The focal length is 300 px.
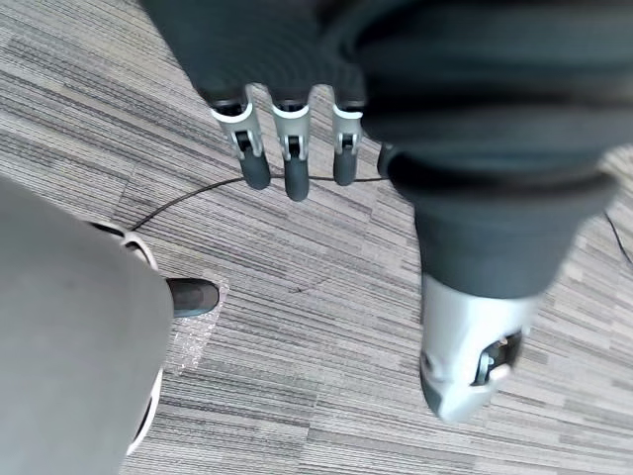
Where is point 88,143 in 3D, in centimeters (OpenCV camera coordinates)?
(-41.0, -17.6, 52.7)

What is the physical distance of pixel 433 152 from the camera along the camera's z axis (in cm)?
8.3

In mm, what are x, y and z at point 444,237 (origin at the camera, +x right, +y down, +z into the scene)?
(41, -3, 104)

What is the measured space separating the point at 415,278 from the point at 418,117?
0.71 meters

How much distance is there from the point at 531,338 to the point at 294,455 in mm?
718

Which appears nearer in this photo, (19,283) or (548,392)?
(19,283)

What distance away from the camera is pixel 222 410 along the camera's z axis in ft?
1.89

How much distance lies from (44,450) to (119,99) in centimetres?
62.0

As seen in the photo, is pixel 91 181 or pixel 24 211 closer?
pixel 24 211

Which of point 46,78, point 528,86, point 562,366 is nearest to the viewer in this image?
point 528,86

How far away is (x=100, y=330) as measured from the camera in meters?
0.13

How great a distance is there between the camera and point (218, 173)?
0.60m

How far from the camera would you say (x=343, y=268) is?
0.68 m

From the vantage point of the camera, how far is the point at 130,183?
546 mm

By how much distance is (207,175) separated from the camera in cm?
59.3

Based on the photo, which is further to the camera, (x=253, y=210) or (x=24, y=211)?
(x=253, y=210)

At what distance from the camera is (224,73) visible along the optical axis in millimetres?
73

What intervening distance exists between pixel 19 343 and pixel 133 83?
0.62m

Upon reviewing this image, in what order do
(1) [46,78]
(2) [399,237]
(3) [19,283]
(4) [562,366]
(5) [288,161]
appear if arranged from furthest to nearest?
(4) [562,366]
(2) [399,237]
(1) [46,78]
(5) [288,161]
(3) [19,283]

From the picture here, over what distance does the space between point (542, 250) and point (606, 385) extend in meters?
1.29

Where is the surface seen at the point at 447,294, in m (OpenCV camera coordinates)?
(0.048, 0.019, 0.120)

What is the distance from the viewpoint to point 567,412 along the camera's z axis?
90.4cm

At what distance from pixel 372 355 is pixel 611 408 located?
0.91 m
